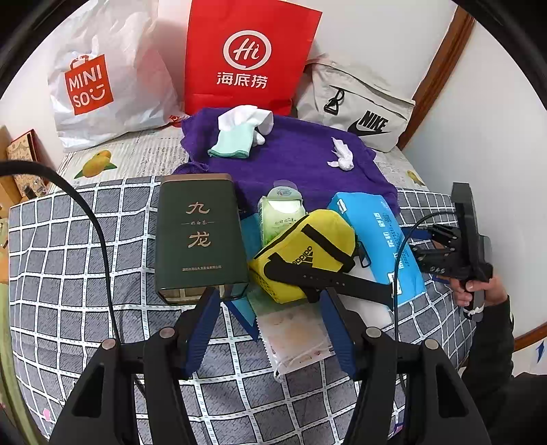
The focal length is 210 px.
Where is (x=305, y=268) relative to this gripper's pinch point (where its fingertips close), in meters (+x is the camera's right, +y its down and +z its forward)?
(0.032, -0.008, 0.050)

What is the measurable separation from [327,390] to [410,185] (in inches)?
19.36

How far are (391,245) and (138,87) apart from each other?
1.411ft

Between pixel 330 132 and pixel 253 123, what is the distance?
0.192 metres

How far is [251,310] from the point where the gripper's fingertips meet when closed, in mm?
90

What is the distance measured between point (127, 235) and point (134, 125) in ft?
0.712

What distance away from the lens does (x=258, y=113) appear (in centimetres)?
28.6

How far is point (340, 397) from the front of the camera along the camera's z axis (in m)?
0.175

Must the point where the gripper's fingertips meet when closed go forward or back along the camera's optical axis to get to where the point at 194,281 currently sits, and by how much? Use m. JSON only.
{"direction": "forward", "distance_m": 0.020}

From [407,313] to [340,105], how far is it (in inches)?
16.34

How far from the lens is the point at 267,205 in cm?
24.4

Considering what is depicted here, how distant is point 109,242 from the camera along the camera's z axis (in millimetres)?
197

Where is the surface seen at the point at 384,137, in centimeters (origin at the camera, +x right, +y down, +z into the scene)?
(29.7, -26.2, 44.1)

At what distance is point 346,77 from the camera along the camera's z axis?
0.328 metres

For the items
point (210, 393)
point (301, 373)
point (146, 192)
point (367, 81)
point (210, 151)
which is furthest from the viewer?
point (367, 81)

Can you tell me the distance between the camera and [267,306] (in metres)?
0.203

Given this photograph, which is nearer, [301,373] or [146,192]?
[301,373]

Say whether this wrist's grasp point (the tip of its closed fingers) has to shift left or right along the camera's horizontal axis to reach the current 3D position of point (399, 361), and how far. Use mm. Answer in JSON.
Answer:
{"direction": "right", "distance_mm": 51}

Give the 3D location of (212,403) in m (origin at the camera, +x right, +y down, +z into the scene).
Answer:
(-0.052, 0.150, 0.142)

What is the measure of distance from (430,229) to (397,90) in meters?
0.416

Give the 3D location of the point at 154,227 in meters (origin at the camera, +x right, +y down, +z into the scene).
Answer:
(-0.133, -0.012, 0.215)

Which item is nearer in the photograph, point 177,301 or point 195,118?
point 177,301

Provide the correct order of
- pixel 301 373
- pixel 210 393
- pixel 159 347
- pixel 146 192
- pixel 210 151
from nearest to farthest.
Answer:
pixel 159 347
pixel 210 393
pixel 301 373
pixel 146 192
pixel 210 151

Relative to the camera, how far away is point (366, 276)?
197 millimetres

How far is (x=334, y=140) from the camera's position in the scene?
0.387 metres

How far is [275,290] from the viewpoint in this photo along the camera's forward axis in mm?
177

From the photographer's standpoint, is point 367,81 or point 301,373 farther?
point 367,81
